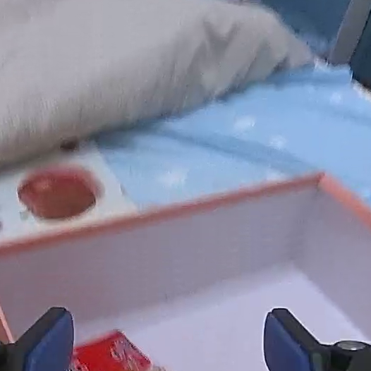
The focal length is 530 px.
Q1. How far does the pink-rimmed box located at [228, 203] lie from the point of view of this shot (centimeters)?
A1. 45.5 centimeters.

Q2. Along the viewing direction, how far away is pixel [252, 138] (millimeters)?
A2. 765 millimeters.

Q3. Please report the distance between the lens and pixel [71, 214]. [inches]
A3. 21.9 inches.

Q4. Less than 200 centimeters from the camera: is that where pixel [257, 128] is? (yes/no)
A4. Yes.

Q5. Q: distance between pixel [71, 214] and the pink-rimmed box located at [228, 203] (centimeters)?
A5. 18.8 centimeters.

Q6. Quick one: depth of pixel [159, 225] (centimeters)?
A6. 42.3 centimeters.

